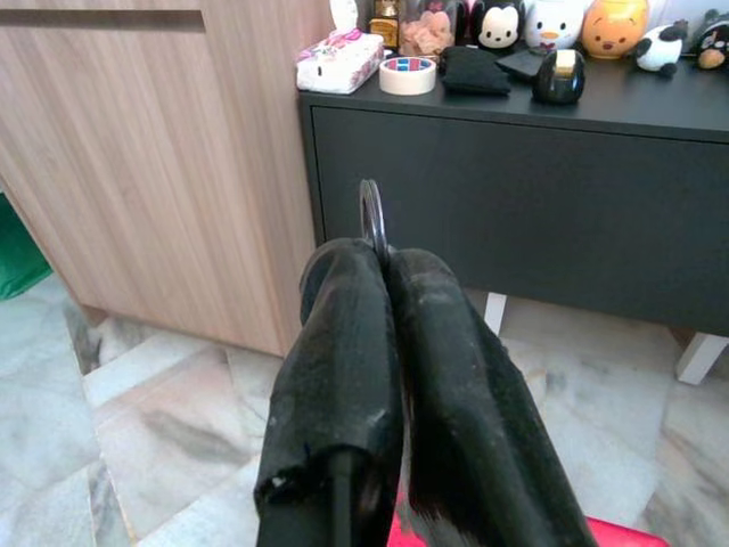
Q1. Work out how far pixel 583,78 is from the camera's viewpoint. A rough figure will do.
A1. It's 27 in away.

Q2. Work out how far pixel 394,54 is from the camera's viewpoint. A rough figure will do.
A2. It's 35 in away.

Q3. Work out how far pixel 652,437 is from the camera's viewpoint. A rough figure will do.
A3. It's 34 in away.

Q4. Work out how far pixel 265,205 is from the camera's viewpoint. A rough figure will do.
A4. It's 29 in away.

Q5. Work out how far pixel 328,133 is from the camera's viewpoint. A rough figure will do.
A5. It's 31 in away.

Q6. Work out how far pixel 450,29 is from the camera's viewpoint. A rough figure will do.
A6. It's 33 in away.

